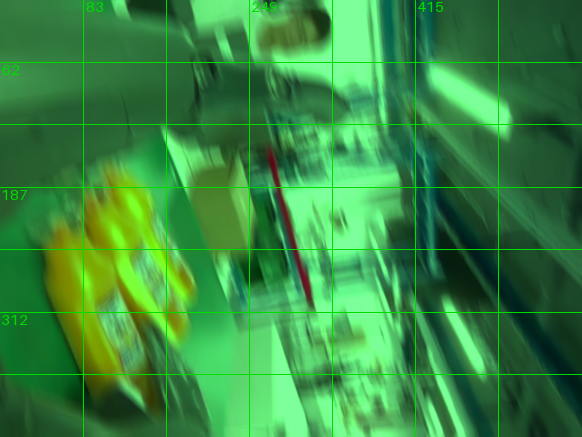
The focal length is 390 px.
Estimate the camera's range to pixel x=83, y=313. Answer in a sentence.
The depth of pixel x=83, y=313 is 39.2 centimetres.
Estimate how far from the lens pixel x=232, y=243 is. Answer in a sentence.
The range from the camera to pixel x=232, y=243 is 102.8 centimetres.
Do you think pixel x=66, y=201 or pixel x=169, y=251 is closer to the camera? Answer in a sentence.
Of pixel x=66, y=201 and pixel x=169, y=251, the shallower in depth is pixel x=66, y=201.
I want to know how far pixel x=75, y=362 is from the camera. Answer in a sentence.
The estimated depth of pixel x=75, y=362 from the camera is 42.5 centimetres.
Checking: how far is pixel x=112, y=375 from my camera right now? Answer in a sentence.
The depth at pixel x=112, y=375 is 40.6 centimetres.
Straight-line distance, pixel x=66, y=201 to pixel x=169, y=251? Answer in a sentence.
Measured point to point, pixel x=66, y=201 and pixel x=169, y=251 are 19.3 centimetres apart.
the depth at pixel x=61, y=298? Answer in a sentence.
The photo places pixel x=61, y=298 at a depth of 38.7 centimetres.
